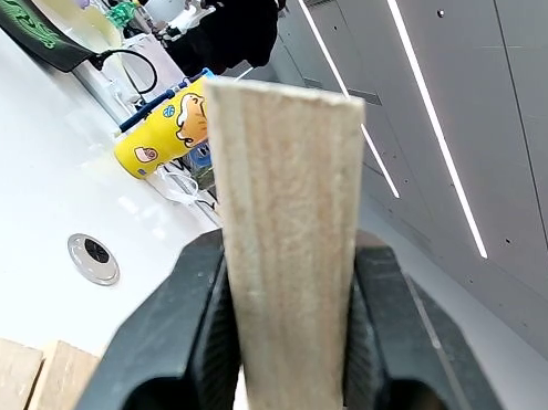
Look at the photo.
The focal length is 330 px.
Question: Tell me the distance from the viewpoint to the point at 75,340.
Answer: 24.5 centimeters

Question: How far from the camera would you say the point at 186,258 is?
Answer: 7.0 centimeters

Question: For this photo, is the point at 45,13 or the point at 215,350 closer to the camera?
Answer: the point at 215,350

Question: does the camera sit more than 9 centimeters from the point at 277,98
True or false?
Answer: false

